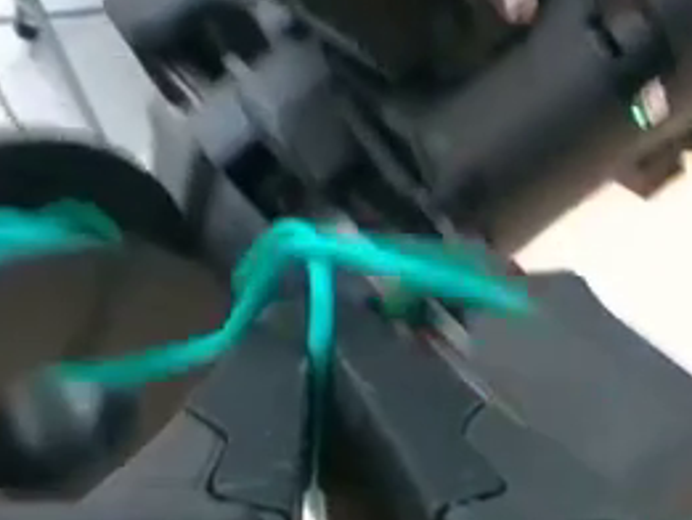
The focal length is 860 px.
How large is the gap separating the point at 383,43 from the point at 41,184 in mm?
60

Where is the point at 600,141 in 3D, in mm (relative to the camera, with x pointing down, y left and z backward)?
(-21, -45, -160)

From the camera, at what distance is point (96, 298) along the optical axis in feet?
0.407

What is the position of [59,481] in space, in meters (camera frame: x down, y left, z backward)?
(0.035, 0.045, -0.134)

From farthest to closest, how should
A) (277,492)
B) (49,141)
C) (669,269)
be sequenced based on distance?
(669,269) > (49,141) > (277,492)

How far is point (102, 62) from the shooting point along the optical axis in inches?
108.01

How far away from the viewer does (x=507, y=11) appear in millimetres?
139

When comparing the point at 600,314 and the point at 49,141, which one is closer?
the point at 600,314

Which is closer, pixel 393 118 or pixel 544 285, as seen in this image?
pixel 544 285

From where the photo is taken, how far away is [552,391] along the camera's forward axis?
4.09 inches

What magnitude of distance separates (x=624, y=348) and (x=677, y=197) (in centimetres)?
38.8

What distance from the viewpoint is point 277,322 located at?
95 millimetres

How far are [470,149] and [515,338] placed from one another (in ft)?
0.150

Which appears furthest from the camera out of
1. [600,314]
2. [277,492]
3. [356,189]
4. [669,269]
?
[669,269]

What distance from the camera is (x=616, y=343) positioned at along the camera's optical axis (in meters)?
0.106

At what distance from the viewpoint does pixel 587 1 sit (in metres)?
0.153

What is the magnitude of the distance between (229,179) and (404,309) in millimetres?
58

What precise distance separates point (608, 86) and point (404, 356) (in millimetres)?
90

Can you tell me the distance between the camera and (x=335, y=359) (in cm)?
9.0

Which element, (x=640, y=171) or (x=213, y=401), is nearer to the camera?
(x=213, y=401)

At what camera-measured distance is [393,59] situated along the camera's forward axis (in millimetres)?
137

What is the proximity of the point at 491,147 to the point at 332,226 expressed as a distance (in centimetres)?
3.3

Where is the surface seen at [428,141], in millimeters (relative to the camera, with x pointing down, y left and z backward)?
(-20, -13, -143)
